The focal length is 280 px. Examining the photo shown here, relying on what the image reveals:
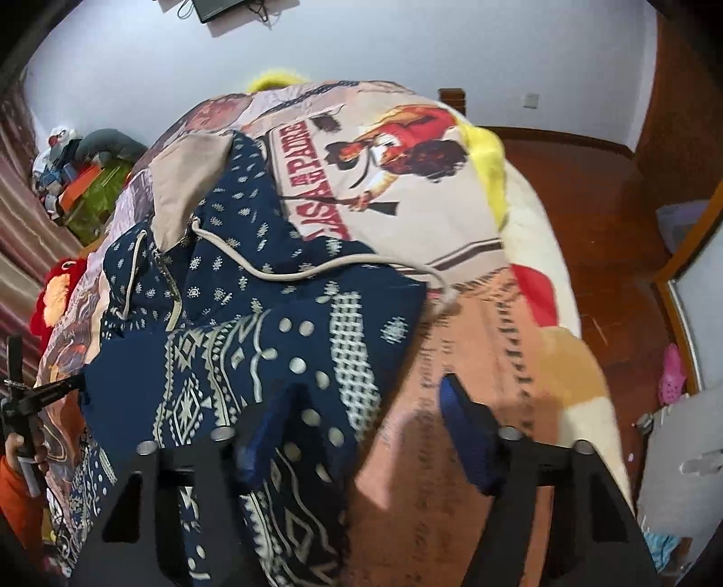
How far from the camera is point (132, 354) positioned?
0.561ft

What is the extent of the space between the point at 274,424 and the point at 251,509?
0.202 ft

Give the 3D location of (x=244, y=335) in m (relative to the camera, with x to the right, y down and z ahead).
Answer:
(-0.066, 0.017, 0.142)

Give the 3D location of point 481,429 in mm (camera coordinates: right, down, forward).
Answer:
(36, 39, 75)

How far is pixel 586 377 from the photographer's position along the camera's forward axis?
0.411ft

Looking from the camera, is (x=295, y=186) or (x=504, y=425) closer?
(x=504, y=425)

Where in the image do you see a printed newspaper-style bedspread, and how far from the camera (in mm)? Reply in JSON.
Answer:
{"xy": [407, 181], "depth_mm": 242}

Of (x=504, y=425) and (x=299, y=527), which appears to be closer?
(x=299, y=527)

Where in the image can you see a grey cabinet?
[678,452]

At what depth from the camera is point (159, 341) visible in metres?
0.167

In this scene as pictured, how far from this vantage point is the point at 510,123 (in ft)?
3.627

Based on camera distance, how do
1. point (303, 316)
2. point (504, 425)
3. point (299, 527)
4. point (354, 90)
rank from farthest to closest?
point (354, 90)
point (303, 316)
point (504, 425)
point (299, 527)

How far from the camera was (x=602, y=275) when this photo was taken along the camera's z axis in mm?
707

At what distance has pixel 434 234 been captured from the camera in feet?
0.691

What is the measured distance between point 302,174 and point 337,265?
0.169 m

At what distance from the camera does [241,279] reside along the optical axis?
18.9cm

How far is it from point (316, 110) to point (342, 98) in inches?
1.83

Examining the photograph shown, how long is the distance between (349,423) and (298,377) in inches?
1.23

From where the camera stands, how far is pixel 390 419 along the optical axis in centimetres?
12.2

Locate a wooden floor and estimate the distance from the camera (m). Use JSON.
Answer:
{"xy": [588, 217], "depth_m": 0.833}
